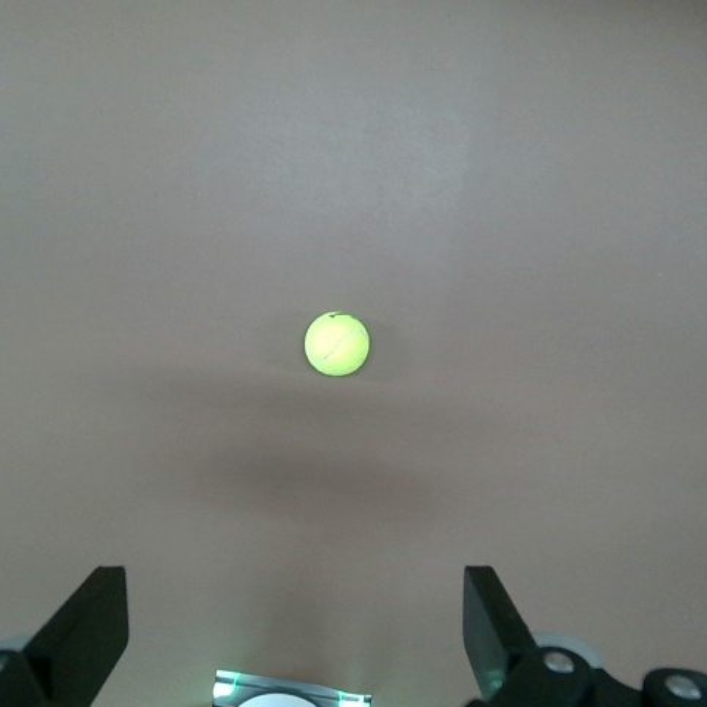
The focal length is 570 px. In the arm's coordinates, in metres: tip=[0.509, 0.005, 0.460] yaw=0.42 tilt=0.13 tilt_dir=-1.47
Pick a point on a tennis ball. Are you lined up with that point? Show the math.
Tennis ball: at (336, 338)
Spot straight below the gripper: (339, 333)
Error right in the picture ≈ -0.004 m
Error up in the picture ≈ -0.004 m
Picture right, in the arm's axes = (cos(yaw), sin(yaw)) = (cos(0.42), sin(0.42)) = (0.913, 0.408)
Picture up, in the arm's axes = (-sin(yaw), cos(yaw)) = (-0.408, 0.913)
Move = error right × picture right + error up × picture up = -0.004 × (0.913, 0.408) + (-0.004) × (-0.408, 0.913) = (-0.002, -0.005) m
Target = tip + move = (0.509, 0.005) + (-0.002, -0.005) = (0.507, 0.000) m
Distance to move = √((-0.002)² + (-0.005)²) = 0.005 m
Lined up (within 0.02 m)? 0.005 < 0.02, so yes
